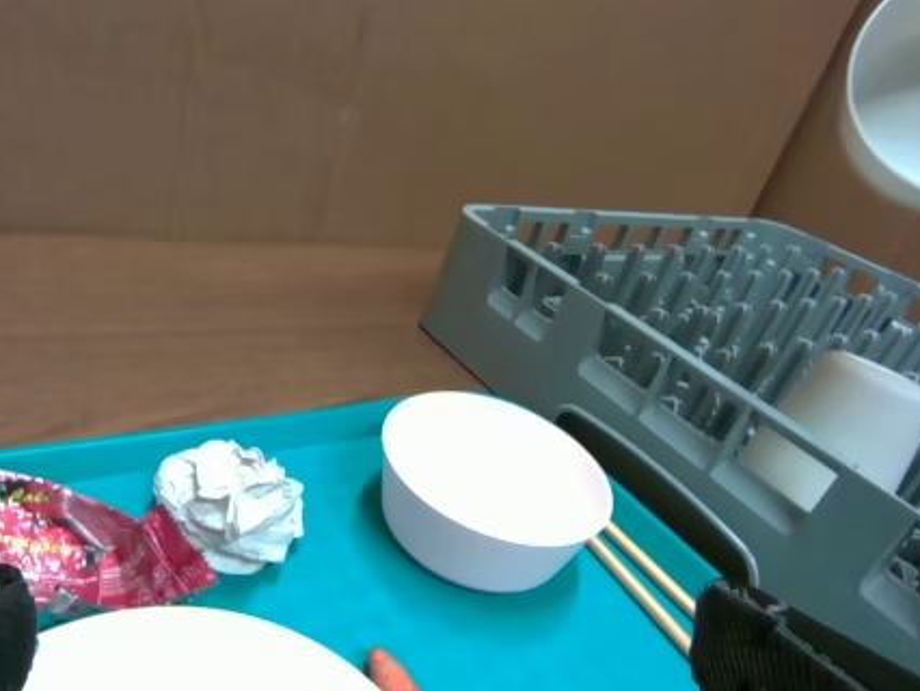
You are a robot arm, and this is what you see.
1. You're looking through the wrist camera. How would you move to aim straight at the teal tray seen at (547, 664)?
8.2 cm to the right, 18.9 cm down
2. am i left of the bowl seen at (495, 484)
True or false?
true
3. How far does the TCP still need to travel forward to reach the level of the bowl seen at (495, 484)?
21.5 cm
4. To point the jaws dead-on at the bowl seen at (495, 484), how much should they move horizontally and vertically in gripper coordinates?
6.5 cm to the right, 13.9 cm down
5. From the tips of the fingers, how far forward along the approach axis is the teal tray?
14.9 cm
